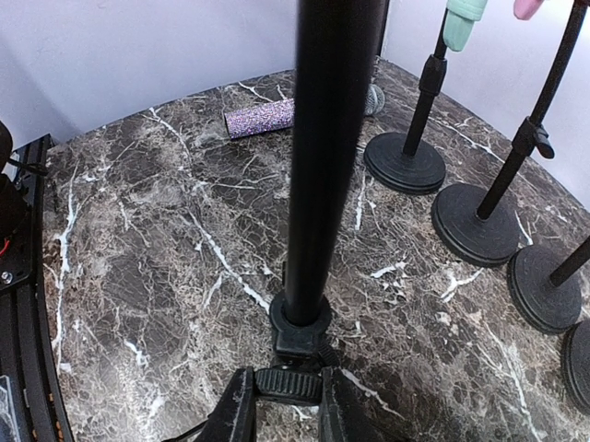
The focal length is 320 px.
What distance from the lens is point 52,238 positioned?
29.6 centimetres

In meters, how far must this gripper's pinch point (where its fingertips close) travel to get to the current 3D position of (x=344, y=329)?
0.165

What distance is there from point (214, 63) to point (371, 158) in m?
0.353

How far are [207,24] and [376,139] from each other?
0.351m

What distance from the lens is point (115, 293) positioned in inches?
10.21

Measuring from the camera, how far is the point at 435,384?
21.4cm

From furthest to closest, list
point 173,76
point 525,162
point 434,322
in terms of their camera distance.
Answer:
point 173,76 → point 525,162 → point 434,322

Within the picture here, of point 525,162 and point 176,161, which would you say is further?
point 525,162

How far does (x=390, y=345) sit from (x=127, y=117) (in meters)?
0.489

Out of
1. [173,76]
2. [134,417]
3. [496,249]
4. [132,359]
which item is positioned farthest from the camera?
[173,76]

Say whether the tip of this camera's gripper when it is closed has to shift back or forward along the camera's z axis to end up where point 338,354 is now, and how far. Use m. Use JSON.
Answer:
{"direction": "forward", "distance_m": 0.139}

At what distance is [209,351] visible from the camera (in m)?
0.232

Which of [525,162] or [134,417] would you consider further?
[525,162]

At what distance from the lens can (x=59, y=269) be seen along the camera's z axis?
0.888 ft

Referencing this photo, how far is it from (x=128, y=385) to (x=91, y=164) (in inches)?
12.03

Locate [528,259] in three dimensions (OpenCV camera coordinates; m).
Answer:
(0.261, 0.040, 0.269)

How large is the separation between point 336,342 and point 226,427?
0.193 m

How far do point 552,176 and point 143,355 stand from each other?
617mm

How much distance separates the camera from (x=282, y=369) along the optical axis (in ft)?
0.291

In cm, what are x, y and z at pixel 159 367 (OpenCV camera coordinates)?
(-10.1, 11.7, 22.0)

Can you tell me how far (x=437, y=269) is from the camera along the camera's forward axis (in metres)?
0.285

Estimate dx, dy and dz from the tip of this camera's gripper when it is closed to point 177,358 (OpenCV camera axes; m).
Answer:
(-0.087, 0.057, 0.133)

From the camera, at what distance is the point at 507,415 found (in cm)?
18.8

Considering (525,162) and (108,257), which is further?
(525,162)

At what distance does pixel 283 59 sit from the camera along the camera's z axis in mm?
585

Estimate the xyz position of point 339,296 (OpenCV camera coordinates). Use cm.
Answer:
(4.7, 6.5, 26.8)

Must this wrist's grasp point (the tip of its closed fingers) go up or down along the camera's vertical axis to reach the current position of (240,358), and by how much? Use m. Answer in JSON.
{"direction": "down", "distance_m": 0.055}
